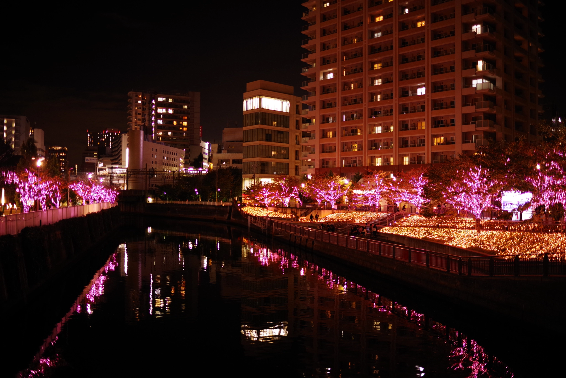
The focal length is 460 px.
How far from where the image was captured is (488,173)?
3797 centimetres

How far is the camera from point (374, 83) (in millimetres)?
79188

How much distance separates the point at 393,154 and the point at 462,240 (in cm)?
4079

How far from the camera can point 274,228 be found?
192ft

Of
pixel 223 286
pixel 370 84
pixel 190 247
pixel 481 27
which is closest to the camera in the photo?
pixel 223 286

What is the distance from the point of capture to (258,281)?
32344mm

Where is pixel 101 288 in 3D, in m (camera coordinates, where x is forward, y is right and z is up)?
(29.83, -11.78, -6.46)

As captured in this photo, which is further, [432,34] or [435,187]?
[432,34]

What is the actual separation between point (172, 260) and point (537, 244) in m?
29.6

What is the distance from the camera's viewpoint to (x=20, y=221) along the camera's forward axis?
25531mm

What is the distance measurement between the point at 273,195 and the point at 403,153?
22.7m

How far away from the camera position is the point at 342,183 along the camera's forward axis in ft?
228

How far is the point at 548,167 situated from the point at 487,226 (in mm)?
6086

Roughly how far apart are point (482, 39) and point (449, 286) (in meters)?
55.5

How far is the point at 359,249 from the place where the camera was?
34.8m

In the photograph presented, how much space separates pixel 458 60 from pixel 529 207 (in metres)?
39.1

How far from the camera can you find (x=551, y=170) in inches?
1204

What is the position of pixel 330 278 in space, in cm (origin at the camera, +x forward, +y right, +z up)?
(3303, 339, -646)

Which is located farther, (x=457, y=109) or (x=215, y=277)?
(x=457, y=109)

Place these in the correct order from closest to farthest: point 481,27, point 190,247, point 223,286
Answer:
point 223,286
point 190,247
point 481,27

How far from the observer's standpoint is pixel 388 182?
6338 cm

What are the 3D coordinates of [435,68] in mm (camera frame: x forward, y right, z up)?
(71438, 23663, 18741)

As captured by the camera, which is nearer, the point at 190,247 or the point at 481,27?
the point at 190,247
